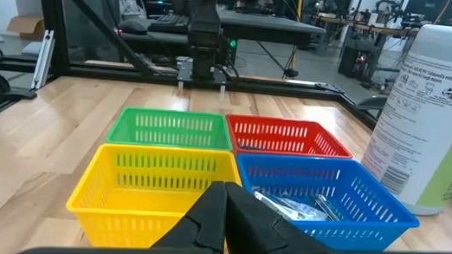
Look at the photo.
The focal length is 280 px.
the yellow tray at (144, 182) distance (gripper tips) = 243mm.
forward distance from the gripper tips along the gripper's pointing direction to the green tray at (145, 126) = 316mm.
the green tray at (145, 126) L-R distance from jaws = 97mm left.
